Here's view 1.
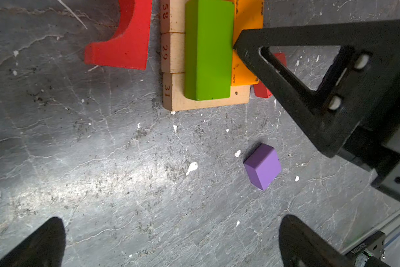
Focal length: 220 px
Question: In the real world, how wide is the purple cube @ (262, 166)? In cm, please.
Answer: 3.5

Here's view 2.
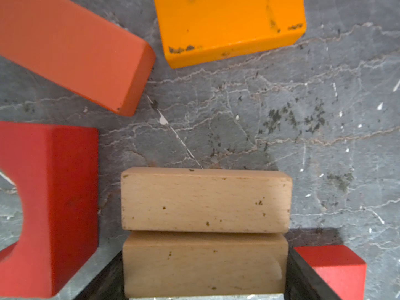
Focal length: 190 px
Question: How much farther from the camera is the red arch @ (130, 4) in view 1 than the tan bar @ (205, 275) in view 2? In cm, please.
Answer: 4.0

